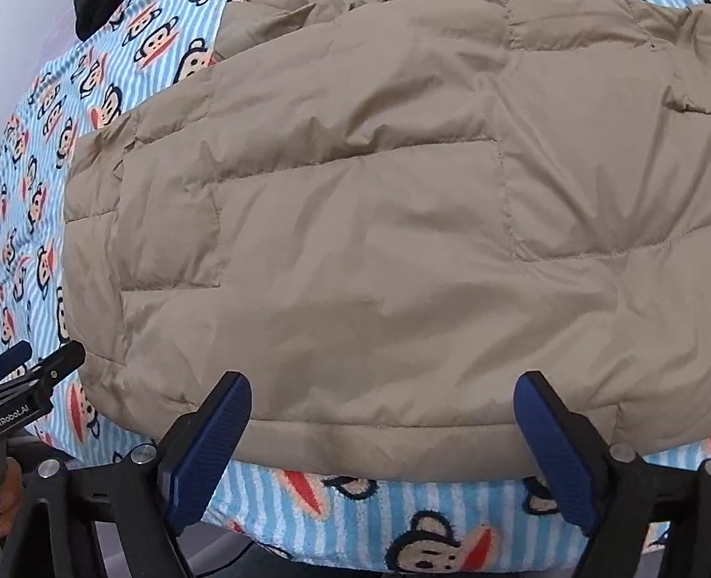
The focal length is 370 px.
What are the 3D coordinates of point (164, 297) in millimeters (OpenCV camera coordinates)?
(-120, 6, 213)

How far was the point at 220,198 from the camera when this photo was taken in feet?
0.616

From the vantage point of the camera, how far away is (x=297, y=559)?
208mm

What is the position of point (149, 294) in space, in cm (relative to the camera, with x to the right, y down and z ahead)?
(-13.7, 0.4, 22.1)

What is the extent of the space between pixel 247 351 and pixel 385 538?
139mm

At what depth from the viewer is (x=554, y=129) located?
0.142 meters

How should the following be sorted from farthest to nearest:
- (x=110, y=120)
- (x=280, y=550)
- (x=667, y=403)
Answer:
(x=110, y=120), (x=280, y=550), (x=667, y=403)

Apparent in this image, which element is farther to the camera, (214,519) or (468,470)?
(214,519)

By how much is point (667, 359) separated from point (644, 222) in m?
0.063

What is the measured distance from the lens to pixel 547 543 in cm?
15.7

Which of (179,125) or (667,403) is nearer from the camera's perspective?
(667,403)

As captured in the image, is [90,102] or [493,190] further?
[90,102]

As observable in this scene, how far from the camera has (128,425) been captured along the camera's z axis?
9.48 inches

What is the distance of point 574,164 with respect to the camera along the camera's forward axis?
13.8 cm

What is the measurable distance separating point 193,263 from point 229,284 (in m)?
0.030

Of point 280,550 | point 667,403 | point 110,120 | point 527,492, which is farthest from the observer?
point 110,120

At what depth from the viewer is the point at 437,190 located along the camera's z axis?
0.154m

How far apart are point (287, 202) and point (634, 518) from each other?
0.176 meters

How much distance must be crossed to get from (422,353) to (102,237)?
0.799 ft

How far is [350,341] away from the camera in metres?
0.164

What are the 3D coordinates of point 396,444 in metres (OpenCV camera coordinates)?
(0.018, 0.072, 0.162)

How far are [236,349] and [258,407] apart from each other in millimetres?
33

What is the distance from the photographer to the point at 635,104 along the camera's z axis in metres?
0.126
